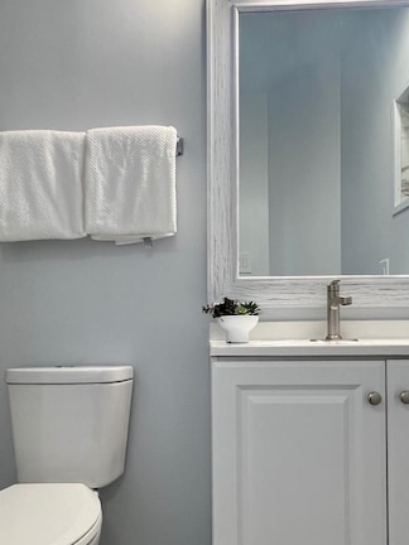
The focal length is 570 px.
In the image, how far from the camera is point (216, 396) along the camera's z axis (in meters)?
1.27

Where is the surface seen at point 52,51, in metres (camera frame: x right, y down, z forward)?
(-0.51, -0.73, 1.97)

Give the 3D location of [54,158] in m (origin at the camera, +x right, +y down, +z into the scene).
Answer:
(-0.48, -0.36, 1.85)

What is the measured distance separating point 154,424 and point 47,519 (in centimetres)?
65

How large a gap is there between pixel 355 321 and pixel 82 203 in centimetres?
94

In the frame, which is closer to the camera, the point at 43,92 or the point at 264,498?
the point at 264,498

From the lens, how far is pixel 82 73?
1956 millimetres

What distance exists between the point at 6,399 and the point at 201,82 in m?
1.23

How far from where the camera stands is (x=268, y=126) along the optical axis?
1.88 metres

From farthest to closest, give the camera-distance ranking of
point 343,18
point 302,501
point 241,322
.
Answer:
point 343,18 → point 241,322 → point 302,501

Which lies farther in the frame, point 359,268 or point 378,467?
point 359,268

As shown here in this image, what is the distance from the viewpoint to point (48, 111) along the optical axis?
195 cm

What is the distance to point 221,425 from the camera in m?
1.26

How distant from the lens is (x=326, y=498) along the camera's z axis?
4.05ft

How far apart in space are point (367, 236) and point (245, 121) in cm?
53

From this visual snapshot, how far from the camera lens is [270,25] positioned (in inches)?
75.2

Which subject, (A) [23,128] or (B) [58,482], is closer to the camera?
(B) [58,482]

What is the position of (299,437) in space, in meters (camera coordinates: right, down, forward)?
(0.21, 0.37, 1.25)

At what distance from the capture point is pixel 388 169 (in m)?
1.85

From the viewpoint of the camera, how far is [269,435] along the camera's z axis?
125 centimetres

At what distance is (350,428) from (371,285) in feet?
2.17

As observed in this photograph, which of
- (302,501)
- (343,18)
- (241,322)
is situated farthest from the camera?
(343,18)

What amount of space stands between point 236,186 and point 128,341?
613 mm
